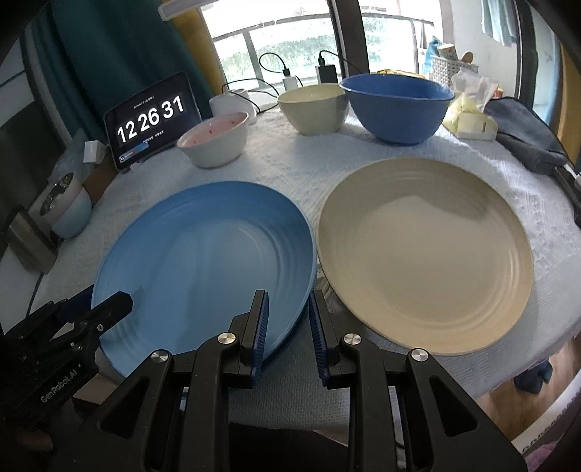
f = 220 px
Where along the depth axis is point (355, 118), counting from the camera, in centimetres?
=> 34.9 cm.
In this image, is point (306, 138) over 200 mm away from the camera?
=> Yes.
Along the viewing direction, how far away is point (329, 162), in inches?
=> 10.6 in.
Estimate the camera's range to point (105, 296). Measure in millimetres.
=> 143 mm.
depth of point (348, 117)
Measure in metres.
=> 0.355 m.
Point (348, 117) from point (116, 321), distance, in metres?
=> 0.434 m.
